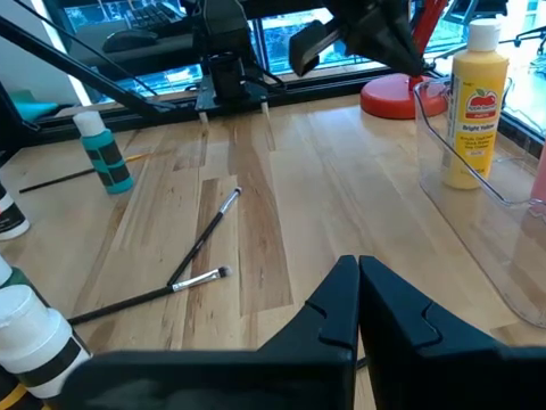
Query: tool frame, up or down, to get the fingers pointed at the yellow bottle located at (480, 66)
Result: up
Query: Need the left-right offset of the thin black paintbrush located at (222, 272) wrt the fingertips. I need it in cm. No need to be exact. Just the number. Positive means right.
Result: -10
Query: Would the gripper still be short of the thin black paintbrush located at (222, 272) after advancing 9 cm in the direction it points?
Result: yes
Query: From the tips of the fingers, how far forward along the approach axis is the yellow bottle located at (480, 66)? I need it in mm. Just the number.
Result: 253
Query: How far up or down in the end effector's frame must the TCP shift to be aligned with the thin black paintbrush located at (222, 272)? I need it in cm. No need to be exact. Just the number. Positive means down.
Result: 12
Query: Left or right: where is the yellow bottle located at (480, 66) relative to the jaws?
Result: right
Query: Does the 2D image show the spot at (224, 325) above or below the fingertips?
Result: below
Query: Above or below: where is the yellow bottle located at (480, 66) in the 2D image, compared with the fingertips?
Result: above
